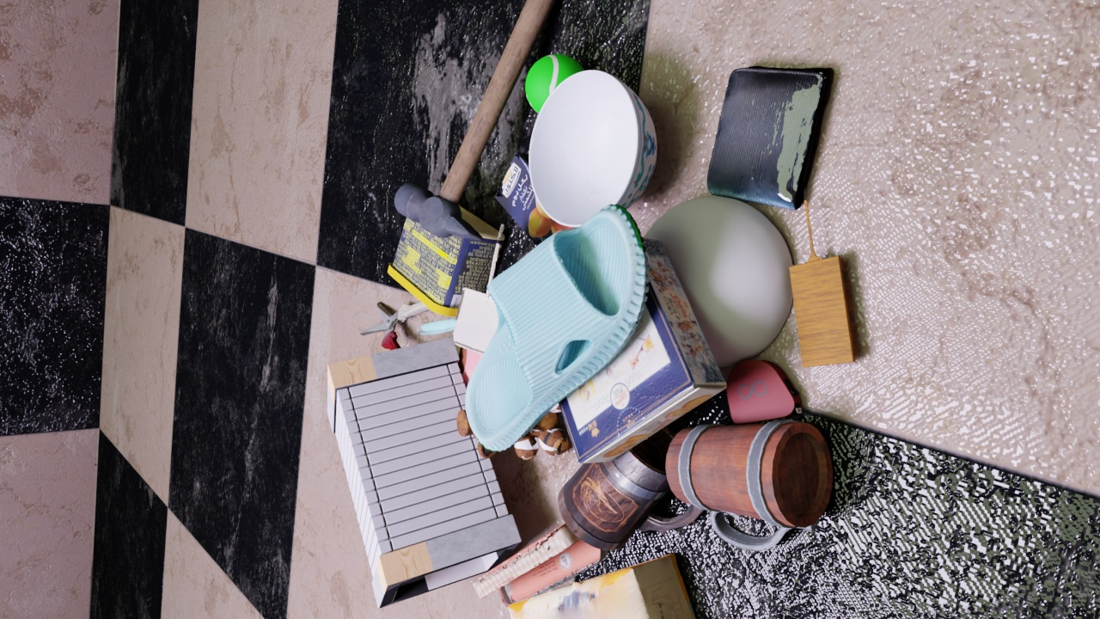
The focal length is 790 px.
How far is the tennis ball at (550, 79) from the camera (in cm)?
81.6
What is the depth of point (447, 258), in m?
0.920
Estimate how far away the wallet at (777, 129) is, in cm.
65.5
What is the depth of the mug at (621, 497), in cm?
73.5
